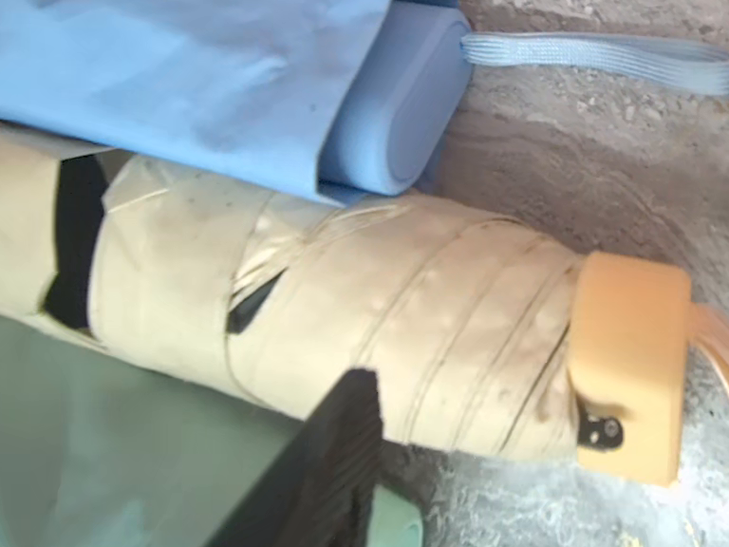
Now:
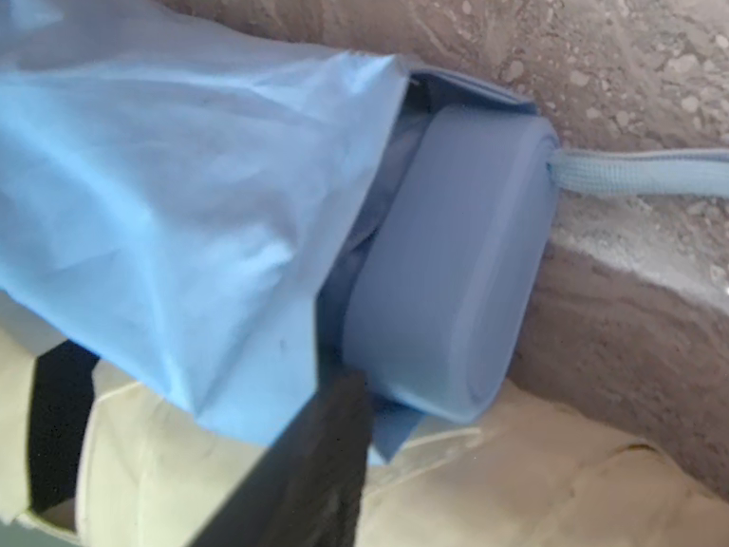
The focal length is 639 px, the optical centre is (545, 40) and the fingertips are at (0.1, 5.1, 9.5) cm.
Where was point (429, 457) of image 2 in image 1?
[359, 222]
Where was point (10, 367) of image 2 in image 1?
[42, 167]
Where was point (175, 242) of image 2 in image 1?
[199, 56]
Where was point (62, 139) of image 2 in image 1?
out of view
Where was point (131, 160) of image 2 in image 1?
[165, 8]
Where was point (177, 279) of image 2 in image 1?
[200, 79]
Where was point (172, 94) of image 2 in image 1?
out of view
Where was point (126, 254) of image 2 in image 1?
[156, 69]
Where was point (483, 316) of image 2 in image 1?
[403, 113]
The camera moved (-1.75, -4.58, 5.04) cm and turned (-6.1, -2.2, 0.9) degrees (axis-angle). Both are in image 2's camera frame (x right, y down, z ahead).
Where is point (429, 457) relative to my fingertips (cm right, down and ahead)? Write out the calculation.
In image 1: (359, 222)
Lens distortion: small
Without the rotation = (359, 222) rotated by (6.1, 2.2, -0.9) degrees = (392, 151)
Shift in y = 151 - 457 = -306 px
Pixels from centre = 151 - 40 = 111 px
Depth = (focal length * move down - pixels from centre * move ahead) / shift = (639 * (-4.58) - 111 * 5.04) / (-306) = (-2926.62 - 559.44) / (-306) = -3486.06 / (-306) = 11.4 cm
Right of the camera ~ -2.1 cm
Down from the camera ~ 6.9 cm
Offset = (right, down, depth) - fingertips = (-2.1, 6.9, 11.4) - (0.1, 5.1, 9.5) = (-2.2, 1.8, 1.9) cm
Between the fingers? no
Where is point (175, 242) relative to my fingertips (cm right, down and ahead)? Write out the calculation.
In image 1: (199, 56)
Lens distortion: small
Without the rotation = (199, 56) rotated by (6.1, 2.2, -0.9) degrees = (229, -7)
Shift in y = -7 - 242 = -249 px
Pixels from centre = -7 - 40 = -47 px
Depth = (focal length * move down - pixels from centre * move ahead) / shift = (639 * (-4.58) - (-47) * 5.04) / (-249) = (-2926.62 - (-236.88)) / (-249) = -2689.74 / (-249) = 10.8 cm
Right of the camera ~ -6.3 cm
Down from the camera ~ 3.2 cm
Offset = (right, down, depth) - fingertips = (-6.3, 3.2, 10.8) - (0.1, 5.1, 9.5) = (-6.4, -1.9, 1.3) cm
Between the fingers? no
